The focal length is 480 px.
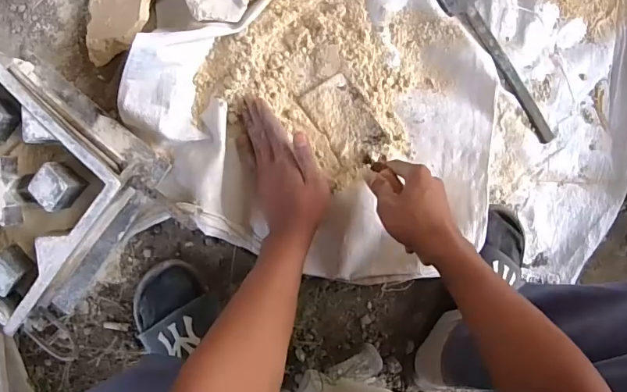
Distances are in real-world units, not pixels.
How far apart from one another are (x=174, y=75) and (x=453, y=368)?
1.626 feet

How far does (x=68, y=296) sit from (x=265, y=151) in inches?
12.89

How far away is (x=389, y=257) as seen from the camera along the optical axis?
1.938ft

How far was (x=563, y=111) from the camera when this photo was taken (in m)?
0.663

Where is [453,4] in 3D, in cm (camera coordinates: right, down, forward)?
(19.8, -26.6, 61.7)

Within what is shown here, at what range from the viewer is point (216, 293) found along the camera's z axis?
614mm

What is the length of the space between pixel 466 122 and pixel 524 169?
11.8 centimetres

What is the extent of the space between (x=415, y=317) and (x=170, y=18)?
531mm

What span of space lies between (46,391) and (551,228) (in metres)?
0.788

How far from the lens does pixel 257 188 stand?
594 mm

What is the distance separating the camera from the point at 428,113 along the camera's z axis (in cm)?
63.0

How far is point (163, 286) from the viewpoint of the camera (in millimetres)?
583

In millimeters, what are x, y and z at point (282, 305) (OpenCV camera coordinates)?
(-30, 107, 462)

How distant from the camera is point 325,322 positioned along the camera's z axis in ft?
2.059

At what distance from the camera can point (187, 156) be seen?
58.0 centimetres

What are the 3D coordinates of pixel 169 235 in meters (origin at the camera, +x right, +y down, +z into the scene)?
(-0.187, 0.052, 0.607)

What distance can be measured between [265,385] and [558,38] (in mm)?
642

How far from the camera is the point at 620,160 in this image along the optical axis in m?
0.668
